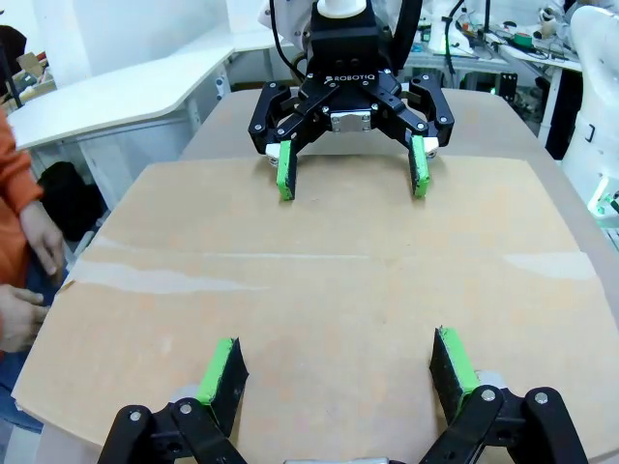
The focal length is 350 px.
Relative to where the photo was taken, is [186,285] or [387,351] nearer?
[387,351]

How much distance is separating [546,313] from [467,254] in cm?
5.6

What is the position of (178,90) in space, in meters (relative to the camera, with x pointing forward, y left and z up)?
(0.800, 0.334, 0.375)

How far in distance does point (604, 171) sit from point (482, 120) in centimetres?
27.4

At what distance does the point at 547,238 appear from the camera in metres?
0.18

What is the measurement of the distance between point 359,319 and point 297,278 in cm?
4.0

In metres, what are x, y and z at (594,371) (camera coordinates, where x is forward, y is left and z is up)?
(0.118, -0.135, -0.064)

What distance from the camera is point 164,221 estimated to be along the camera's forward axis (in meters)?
0.23

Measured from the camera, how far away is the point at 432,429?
11.7cm

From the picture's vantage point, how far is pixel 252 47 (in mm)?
1430

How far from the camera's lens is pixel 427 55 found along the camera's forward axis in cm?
136.1

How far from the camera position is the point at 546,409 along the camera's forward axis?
0.08 m

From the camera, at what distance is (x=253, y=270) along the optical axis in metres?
0.19

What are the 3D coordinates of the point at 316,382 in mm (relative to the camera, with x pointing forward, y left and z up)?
(137, -3, -60)

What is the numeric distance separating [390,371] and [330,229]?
0.314ft

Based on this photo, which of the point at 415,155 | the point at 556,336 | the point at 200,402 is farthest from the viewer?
the point at 415,155

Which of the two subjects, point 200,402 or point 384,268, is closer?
point 200,402

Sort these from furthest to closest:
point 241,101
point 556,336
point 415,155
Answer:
point 241,101, point 415,155, point 556,336

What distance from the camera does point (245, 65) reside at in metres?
2.80

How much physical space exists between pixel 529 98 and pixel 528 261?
3.36 meters

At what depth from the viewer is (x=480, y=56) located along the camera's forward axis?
1.36m

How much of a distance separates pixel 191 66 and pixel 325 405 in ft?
3.60

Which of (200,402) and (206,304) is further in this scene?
(206,304)
